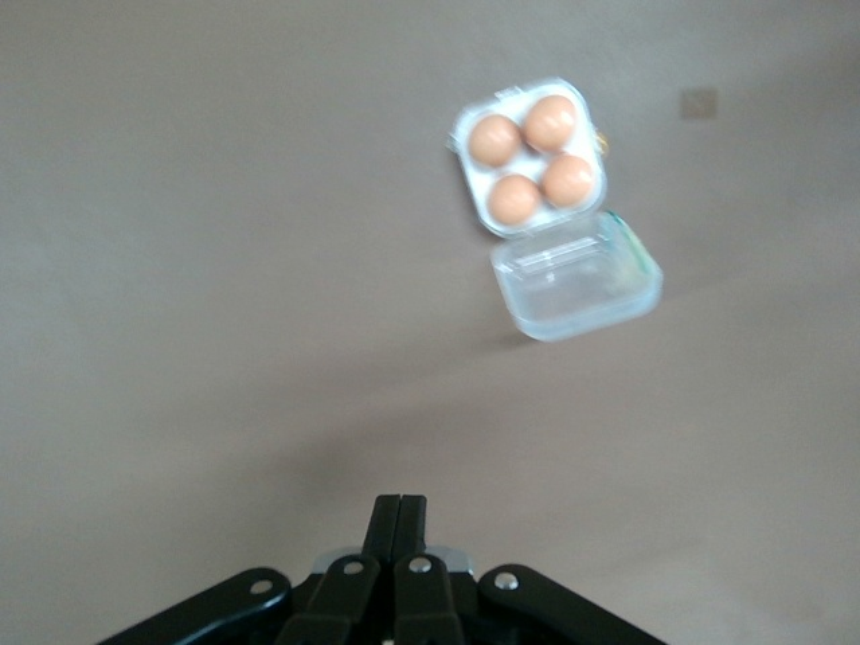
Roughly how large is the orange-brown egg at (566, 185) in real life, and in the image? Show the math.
Physical size ≈ 3.9 cm
Endpoints: (559, 207), (576, 156)
Size in pixels = √((576 − 559)² + (207 − 156)²) = 54 px
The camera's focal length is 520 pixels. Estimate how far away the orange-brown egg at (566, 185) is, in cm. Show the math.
Distance = focal length × physical size ÷ size in pixels = 520 × 3.9 ÷ 54 = 37.6 cm
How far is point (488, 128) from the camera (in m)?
0.385
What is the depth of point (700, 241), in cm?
44.4
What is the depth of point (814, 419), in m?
0.475
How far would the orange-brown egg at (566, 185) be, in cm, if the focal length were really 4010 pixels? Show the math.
Distance = focal length × physical size ÷ size in pixels = 4010 × 3.9 ÷ 54 = 289.6 cm
